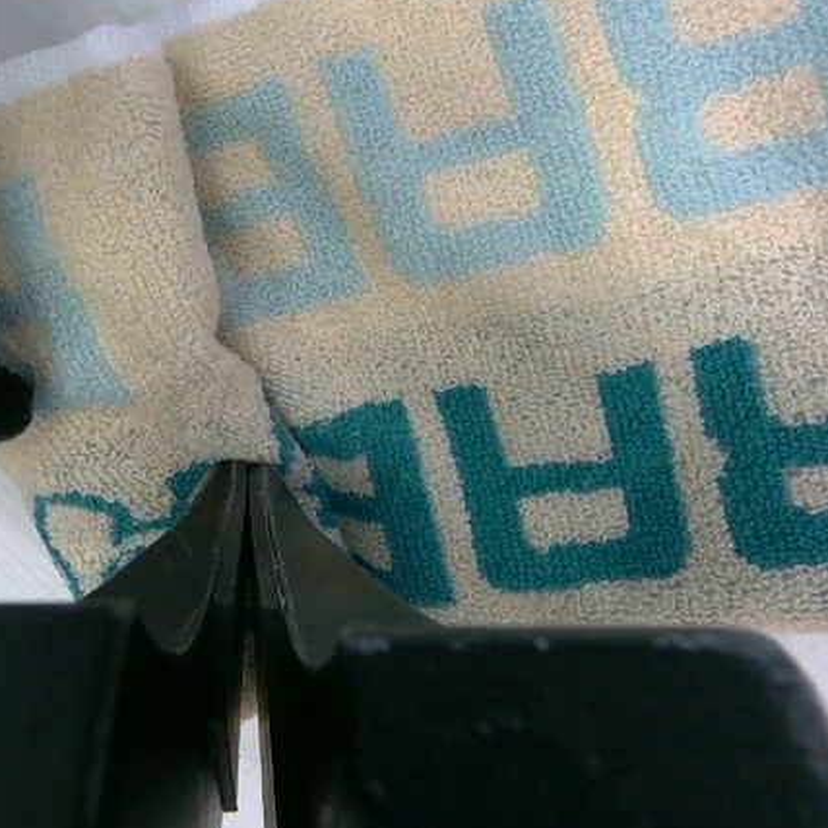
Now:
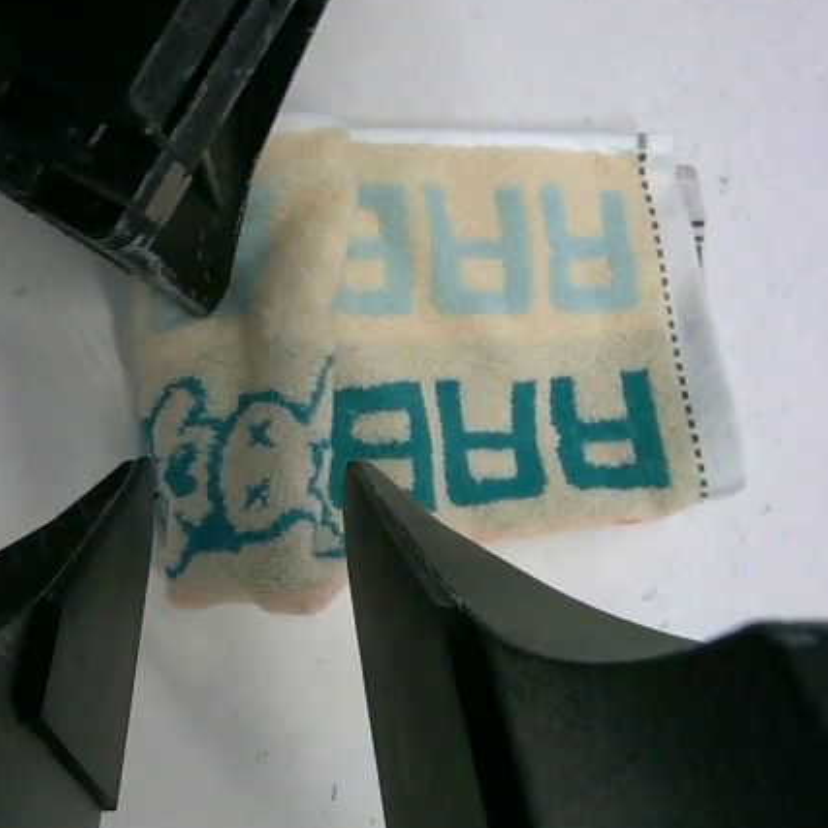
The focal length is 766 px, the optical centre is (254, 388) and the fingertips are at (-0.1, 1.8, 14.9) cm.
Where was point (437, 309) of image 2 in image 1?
[402, 275]
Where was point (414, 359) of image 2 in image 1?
[382, 365]
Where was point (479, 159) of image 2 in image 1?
out of view
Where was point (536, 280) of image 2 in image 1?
[609, 169]
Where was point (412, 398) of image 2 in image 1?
[386, 429]
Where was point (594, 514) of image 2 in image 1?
[796, 616]
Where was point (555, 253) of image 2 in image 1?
[651, 97]
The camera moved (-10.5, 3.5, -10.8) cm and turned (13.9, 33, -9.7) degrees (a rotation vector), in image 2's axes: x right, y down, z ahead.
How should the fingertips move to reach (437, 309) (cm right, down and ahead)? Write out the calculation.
Match in image 1: (402, 275)
Lens distortion: small
Without the rotation = (402, 275) rotated by (-13.9, -33, 9.7) degrees = (-55, 453)
Parallax in x = -55 - 437 = -492 px
Pixels from centre = -55 - 254 = -309 px
Depth = (focal length × move right - pixels from centre × move ahead) / parallax = (766 × (-10.5) - (-309) × (-10.8)) / (-492) = (-8043 - 3337.2) / (-492) = -11380.2 / (-492) = 23.1 cm
Right of the camera = (x - centre x) × depth / focal length = (437 - 254) × 23.1 / 766 = 5.5 cm
Down from the camera = (y - centre y) × depth / focal length = (309 - 388) × 23.1 / 766 = -2.4 cm
From the fingertips = (right, down, depth) - fingertips = (5.5, -2.4, 23.1) - (-0.1, 1.8, 14.9) = (5.6, -4.2, 8.2) cm
Between the fingers? no
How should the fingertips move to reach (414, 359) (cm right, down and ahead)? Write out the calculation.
Match in image 1: (382, 365)
Lens distortion: small
Without the rotation = (382, 365) rotated by (-13.9, -33, 9.7) degrees = (-97, 547)
Parallax in x = -97 - 414 = -511 px
Pixels from centre = -97 - 254 = -351 px
Depth = (focal length × move right - pixels from centre × move ahead) / parallax = (766 × (-10.5) - (-351) × (-10.8)) / (-511) = (-8043 - 3790.8) / (-511) = -11833.8 / (-511) = 23.2 cm
Right of the camera = (x - centre x) × depth / focal length = (414 - 254) × 23.2 / 766 = 4.8 cm
Down from the camera = (y - centre y) × depth / focal length = (359 - 388) × 23.2 / 766 = -0.9 cm
From the fingertips = (right, down, depth) - fingertips = (4.8, -0.9, 23.2) - (-0.1, 1.8, 14.9) = (4.9, -2.7, 8.3) cm
Between the fingers? no
